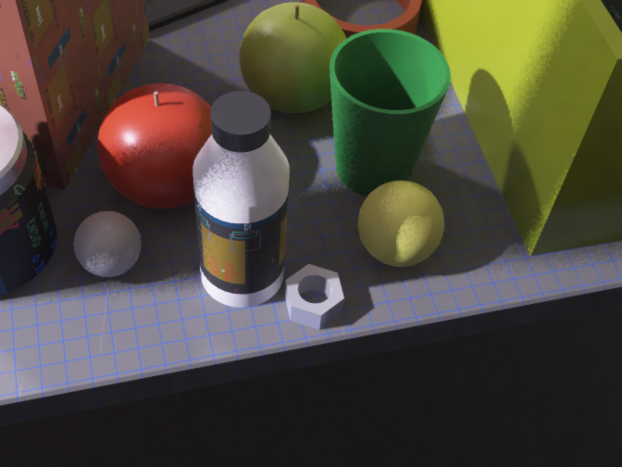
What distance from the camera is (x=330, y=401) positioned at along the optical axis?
1.402 metres

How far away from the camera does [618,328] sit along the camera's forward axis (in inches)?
59.52

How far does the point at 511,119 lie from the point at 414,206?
9.9 cm

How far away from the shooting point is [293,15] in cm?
59.8

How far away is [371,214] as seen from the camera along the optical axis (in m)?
0.537

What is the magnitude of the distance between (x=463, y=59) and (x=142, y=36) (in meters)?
0.236

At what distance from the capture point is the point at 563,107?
50.5cm

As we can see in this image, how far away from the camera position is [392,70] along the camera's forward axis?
583mm

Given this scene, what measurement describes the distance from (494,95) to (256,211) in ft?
0.696

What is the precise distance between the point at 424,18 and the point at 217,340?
0.327m

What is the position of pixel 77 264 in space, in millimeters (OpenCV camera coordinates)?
(-145, 19, 555)

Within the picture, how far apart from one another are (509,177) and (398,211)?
0.343 feet

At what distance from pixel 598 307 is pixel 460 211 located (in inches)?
4.31

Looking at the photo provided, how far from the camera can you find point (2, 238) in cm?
49.6

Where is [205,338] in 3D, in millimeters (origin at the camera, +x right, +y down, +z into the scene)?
(-63, 62, 529)

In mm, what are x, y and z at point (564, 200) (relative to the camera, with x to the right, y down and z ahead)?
(152, -20, 534)

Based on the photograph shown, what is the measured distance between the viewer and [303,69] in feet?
1.935

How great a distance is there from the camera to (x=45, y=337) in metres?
0.523
